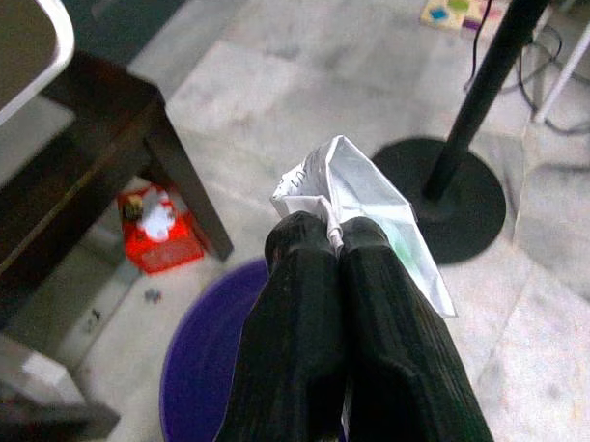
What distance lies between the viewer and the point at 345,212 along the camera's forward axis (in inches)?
4.42

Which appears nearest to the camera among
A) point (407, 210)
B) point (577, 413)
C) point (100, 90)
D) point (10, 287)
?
point (407, 210)

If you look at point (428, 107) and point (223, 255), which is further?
point (428, 107)

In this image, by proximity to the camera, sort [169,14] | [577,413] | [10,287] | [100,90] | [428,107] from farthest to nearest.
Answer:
[169,14]
[428,107]
[577,413]
[100,90]
[10,287]

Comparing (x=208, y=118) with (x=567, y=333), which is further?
(x=208, y=118)

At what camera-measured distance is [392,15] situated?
103.0cm

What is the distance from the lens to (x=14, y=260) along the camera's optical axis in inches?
12.33

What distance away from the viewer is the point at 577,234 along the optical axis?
763 mm

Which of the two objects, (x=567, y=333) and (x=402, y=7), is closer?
(x=567, y=333)

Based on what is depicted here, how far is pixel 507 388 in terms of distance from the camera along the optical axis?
0.654m

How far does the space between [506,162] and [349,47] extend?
0.472 meters

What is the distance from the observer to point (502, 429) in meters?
0.631

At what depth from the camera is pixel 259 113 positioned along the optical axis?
91.1 centimetres

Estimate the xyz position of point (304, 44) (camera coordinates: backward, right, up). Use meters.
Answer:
(-0.996, 0.025, 0.453)

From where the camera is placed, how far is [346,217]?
0.362 ft

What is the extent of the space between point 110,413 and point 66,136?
1.641ft

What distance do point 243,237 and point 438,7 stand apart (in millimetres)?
816

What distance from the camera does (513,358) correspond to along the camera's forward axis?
67.3 cm

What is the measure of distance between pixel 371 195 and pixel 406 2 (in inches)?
44.54

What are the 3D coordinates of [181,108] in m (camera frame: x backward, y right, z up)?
(-0.922, -0.270, 0.266)

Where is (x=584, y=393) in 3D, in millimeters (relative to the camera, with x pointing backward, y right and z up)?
(-649, 477, -283)

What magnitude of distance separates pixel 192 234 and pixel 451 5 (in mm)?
917

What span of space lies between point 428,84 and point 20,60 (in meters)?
0.873
